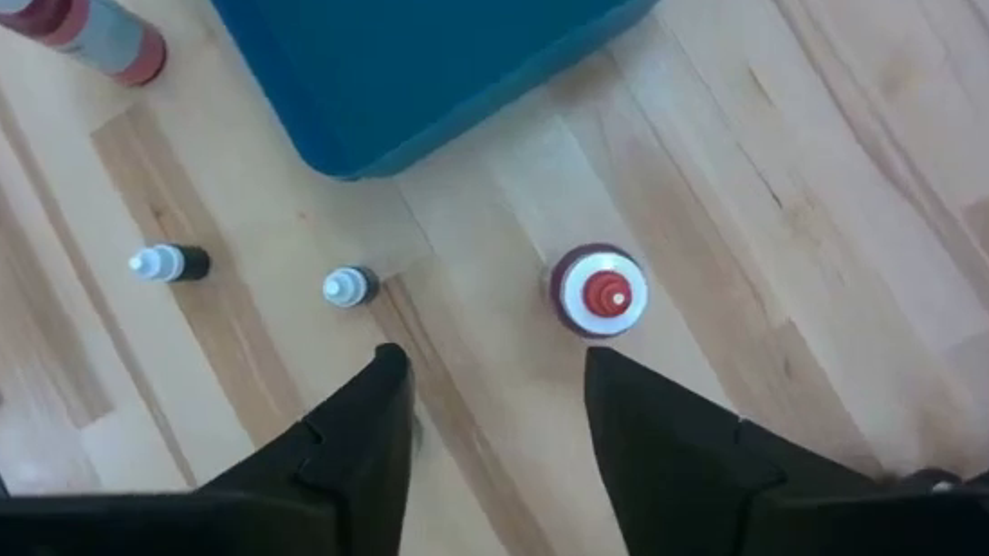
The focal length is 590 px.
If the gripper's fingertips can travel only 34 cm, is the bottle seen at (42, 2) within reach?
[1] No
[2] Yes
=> 2
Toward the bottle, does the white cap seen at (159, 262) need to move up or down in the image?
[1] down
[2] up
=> 2
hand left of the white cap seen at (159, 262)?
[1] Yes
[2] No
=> 2
